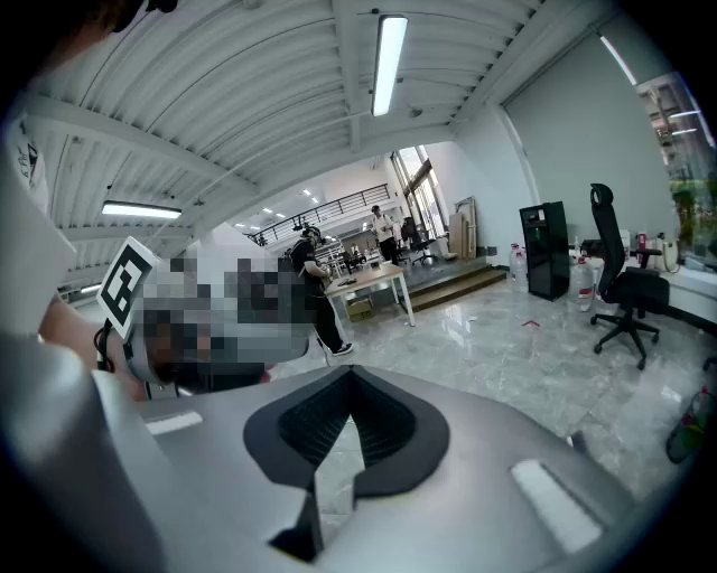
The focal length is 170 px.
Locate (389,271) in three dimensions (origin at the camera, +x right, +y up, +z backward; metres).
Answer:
(0.430, 0.132, -2.068)

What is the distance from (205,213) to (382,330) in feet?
12.494

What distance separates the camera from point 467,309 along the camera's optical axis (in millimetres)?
1898

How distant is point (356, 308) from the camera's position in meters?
2.696

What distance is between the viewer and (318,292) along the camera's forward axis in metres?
1.824

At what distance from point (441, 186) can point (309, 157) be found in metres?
3.024

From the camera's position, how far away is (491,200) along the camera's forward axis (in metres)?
2.247

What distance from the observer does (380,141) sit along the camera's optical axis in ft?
7.682

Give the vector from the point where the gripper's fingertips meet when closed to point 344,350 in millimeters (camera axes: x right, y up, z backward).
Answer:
(-115, -776, -1840)

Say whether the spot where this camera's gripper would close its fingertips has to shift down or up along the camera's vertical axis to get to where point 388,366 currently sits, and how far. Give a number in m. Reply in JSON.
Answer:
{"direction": "down", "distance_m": 0.757}

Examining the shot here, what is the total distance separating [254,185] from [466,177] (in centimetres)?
387.1

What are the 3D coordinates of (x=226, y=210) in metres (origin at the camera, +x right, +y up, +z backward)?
(-2.323, 1.295, -2.518)

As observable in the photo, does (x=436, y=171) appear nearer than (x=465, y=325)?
No

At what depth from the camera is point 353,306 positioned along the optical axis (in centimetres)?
270.2

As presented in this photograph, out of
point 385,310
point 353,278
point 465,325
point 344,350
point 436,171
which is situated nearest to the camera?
point 465,325

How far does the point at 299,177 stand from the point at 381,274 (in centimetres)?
209.5

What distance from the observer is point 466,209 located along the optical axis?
2.880 meters

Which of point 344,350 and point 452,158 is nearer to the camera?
point 344,350

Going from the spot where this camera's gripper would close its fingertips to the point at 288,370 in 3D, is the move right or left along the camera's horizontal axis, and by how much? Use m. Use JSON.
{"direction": "left", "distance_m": 0.823}

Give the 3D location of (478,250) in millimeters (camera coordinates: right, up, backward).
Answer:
(2560, 658, -3000)

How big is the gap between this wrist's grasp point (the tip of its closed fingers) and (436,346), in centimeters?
174.2

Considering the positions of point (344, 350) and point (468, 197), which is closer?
point (344, 350)

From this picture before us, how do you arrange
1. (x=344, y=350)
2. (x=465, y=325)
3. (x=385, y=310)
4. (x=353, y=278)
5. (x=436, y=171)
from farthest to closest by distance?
(x=436, y=171), (x=385, y=310), (x=353, y=278), (x=344, y=350), (x=465, y=325)

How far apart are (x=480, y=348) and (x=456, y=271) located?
1.837m

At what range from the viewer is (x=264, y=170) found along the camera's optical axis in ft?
7.316

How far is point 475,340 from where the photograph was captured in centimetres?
136.0

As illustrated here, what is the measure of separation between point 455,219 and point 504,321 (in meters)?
2.663
